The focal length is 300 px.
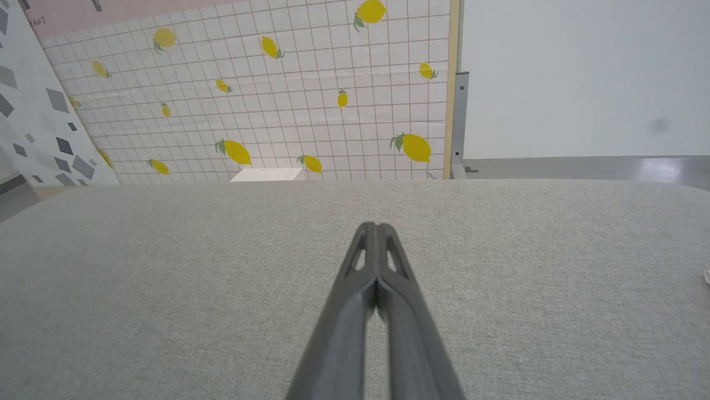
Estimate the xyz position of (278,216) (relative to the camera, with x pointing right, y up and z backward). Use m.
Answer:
(-0.090, -0.019, -0.366)

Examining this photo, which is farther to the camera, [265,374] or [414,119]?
[414,119]

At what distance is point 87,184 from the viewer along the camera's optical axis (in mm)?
1261

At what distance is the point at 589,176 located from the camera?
1.013 meters

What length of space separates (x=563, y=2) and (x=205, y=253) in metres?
1.033

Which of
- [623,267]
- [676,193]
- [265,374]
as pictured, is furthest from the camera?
[676,193]

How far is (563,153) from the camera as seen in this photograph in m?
0.993

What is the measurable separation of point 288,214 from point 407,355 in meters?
0.317

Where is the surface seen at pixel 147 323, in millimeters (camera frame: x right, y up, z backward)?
(-168, -101, -248)

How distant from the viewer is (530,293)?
0.228 m

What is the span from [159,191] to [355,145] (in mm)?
565

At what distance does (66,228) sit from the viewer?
0.408m

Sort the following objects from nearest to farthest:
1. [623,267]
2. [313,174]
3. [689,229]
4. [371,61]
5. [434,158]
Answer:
[623,267] → [689,229] → [371,61] → [434,158] → [313,174]

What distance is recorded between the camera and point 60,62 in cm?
97.1

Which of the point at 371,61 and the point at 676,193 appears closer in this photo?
the point at 676,193

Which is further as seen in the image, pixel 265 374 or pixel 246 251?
pixel 246 251

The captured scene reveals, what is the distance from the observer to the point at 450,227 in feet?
1.014

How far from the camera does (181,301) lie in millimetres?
265

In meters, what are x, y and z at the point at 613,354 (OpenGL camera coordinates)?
(0.163, -0.097, -0.181)

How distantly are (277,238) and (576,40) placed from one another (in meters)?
0.988

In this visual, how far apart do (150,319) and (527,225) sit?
1.160 feet

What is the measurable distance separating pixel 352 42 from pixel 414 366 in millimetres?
844

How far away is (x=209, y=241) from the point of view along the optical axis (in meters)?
0.334
